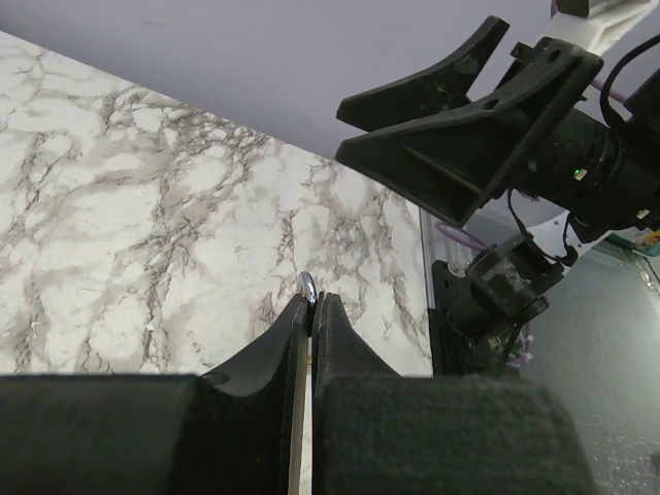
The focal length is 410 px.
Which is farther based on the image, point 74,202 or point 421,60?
point 421,60

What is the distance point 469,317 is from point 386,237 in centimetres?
16.9

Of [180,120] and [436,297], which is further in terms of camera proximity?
[180,120]

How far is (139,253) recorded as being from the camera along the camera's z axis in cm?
42.4

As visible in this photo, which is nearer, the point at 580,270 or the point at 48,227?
the point at 48,227

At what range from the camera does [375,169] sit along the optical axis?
0.221 m

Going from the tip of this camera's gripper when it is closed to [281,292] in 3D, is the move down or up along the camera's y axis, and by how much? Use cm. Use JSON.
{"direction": "down", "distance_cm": 2.6}

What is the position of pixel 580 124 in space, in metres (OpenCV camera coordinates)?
(0.145, -0.076, 0.236)

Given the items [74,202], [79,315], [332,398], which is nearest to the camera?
[332,398]

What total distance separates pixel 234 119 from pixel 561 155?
556 mm

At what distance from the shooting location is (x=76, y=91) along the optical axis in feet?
1.782

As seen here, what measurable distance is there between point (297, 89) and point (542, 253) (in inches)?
17.07

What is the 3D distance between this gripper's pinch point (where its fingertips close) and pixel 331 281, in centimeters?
35.4

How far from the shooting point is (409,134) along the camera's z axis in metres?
0.210

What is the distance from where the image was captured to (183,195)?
49.7cm

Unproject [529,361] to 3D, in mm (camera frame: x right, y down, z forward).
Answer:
(264, 146, 542)

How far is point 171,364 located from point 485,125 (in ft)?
1.055

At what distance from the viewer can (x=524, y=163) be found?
213 millimetres

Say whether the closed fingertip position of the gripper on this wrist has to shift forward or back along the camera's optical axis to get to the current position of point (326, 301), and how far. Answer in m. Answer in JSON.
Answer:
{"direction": "back", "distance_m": 0.019}

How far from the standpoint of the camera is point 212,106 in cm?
66.6

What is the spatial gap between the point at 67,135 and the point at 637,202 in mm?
580

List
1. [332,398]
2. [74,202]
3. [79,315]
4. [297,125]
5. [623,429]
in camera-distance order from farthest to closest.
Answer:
1. [297,125]
2. [623,429]
3. [74,202]
4. [79,315]
5. [332,398]

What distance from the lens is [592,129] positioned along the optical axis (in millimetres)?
239

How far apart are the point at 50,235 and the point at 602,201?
18.75 inches

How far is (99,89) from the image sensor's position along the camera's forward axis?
56.4 centimetres

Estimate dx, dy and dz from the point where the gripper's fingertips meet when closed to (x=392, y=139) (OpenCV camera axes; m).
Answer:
(0.038, -0.078, 0.063)

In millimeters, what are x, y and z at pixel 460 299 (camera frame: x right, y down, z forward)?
(159, 59, 508)
